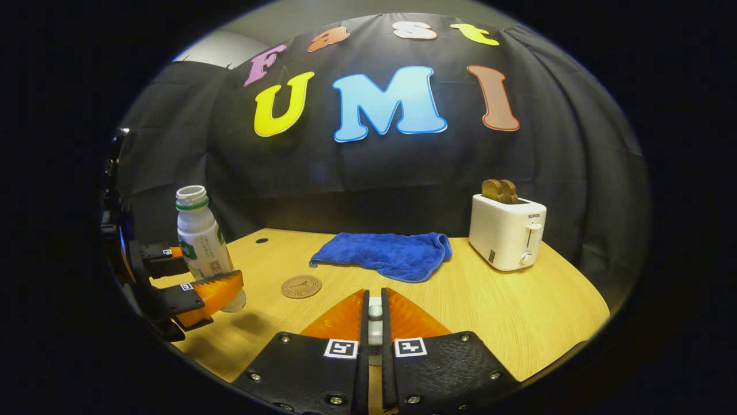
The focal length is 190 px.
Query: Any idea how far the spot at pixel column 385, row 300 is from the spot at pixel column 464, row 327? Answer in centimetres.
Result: 19.1 centimetres
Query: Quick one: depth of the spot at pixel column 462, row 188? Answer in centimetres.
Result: 53.3 centimetres
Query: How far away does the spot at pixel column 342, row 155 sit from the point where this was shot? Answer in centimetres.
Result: 59.8 centimetres
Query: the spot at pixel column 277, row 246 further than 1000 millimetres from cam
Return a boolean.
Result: False
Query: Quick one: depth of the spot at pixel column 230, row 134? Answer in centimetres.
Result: 67.0 centimetres
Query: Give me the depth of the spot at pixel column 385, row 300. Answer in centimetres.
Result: 11.9 centimetres
